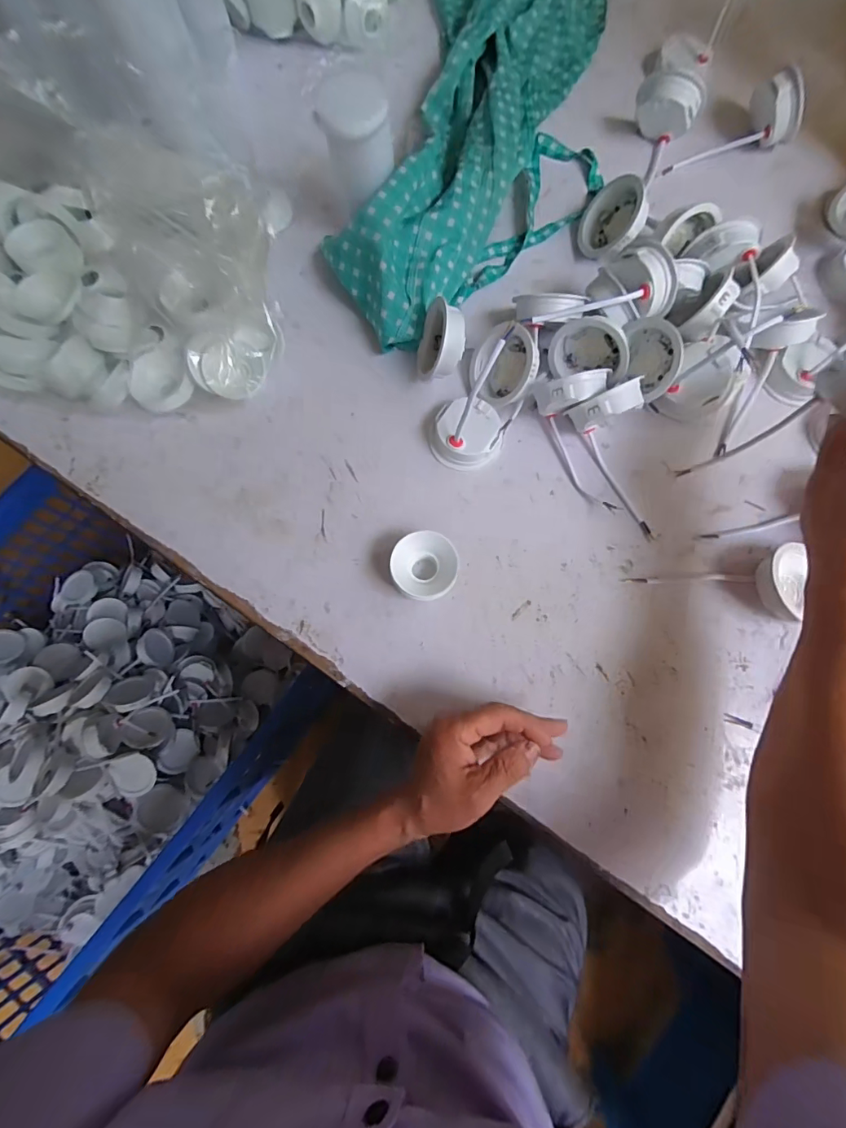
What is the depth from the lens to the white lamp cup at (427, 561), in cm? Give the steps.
Edge pixels: (424, 530), (424, 601)
True span across the view ≈ 6.2 cm
Span in pixels = 601 - 530 = 71 px
Focal length ≈ 470 px
Depth = focal length × true span / span in pixels = 470 × 6.2 / 71 = 41.0 cm
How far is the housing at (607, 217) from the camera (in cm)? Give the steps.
Edge pixels: (643, 183), (579, 252)
True span across the view ≈ 9.6 cm
Span in pixels = √((643 - 579)² + (252 - 183)²) = 94 px
Depth = focal length × true span / span in pixels = 470 × 9.6 / 94 = 48.0 cm
